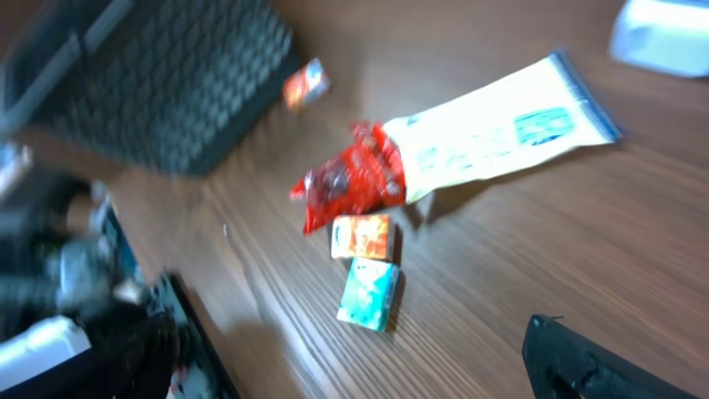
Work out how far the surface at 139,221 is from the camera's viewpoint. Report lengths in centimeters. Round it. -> 73
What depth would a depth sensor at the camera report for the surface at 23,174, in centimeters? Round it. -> 156
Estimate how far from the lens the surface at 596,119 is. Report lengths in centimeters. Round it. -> 36
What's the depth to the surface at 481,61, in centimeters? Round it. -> 48
